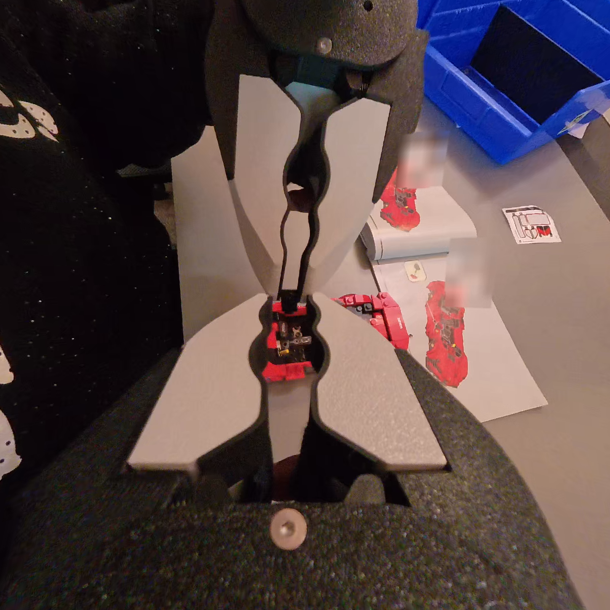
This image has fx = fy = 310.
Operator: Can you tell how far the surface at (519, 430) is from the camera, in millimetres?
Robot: 289
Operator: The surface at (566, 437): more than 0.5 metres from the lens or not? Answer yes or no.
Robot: No.
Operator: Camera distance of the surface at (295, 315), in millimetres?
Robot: 284
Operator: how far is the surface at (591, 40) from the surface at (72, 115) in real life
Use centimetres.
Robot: 72
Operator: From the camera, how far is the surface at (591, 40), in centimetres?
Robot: 50
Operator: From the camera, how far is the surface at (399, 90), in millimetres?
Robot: 141
